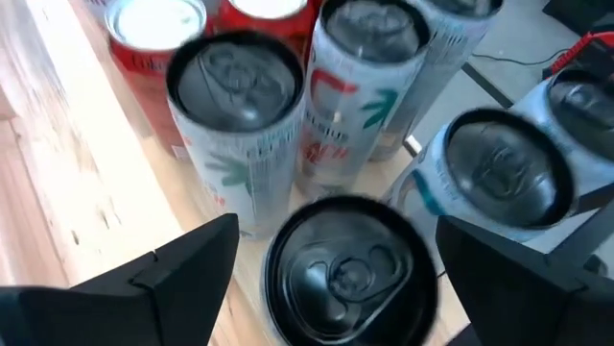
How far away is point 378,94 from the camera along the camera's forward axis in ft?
0.506

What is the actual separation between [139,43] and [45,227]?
218 millimetres

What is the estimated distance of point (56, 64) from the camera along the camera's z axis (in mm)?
356

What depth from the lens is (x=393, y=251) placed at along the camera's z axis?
0.431 ft

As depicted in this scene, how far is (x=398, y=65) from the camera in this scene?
143mm

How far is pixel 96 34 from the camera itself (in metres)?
0.383

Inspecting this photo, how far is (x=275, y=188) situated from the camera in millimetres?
164

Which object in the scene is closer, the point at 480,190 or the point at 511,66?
the point at 480,190

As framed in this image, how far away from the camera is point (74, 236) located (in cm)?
27.8

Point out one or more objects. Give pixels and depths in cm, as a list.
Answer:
- white-and-blue can (350, 274): 12.8 cm

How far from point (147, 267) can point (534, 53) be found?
7.858ft

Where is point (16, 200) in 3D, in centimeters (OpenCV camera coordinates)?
(-27.1, 2.3, 28.5)

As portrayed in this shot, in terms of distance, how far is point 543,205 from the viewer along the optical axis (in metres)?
0.119

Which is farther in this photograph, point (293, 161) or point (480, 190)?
point (293, 161)

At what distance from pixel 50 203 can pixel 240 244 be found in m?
0.193

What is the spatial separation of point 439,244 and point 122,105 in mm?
362

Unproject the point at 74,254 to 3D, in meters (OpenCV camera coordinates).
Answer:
(-0.208, 0.070, 0.272)

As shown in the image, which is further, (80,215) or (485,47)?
(485,47)
